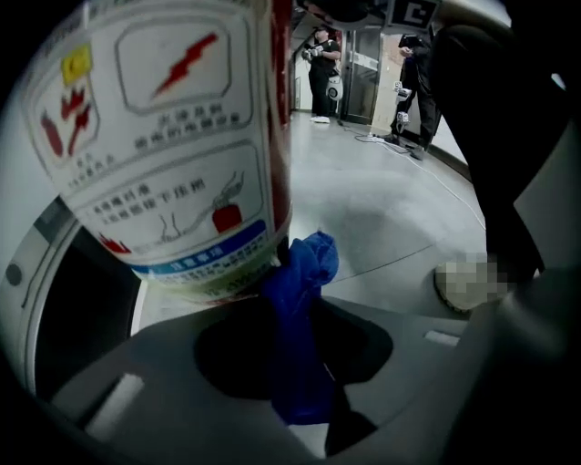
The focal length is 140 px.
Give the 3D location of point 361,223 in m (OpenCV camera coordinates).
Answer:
(0.170, -0.021, 0.310)

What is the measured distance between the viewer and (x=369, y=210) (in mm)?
343

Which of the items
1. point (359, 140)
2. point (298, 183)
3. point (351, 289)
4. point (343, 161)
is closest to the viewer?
point (351, 289)

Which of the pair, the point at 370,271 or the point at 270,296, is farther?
the point at 370,271

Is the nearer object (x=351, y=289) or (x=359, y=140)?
(x=351, y=289)

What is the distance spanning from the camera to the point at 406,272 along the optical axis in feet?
0.734

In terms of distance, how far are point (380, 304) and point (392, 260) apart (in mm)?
101

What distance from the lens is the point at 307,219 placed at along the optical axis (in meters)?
0.323

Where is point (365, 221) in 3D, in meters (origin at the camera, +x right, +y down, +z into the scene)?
(0.186, -0.028, 0.316)

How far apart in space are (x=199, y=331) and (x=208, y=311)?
0.019 m

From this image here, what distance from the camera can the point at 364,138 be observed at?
104.6 centimetres

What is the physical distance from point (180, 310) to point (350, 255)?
0.316 metres

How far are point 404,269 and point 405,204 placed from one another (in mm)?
258

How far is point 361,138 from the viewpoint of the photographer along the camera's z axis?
3.399ft

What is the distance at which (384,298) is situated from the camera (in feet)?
0.645

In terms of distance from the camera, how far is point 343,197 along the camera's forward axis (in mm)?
381

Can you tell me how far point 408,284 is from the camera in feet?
0.681

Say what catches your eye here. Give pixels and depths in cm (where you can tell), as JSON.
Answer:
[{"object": "smooth grey floor", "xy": [382, 208], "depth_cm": 35.0}, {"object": "blue cloth", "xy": [309, 263], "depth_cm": 10.4}, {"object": "fire extinguisher", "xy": [164, 136]}]
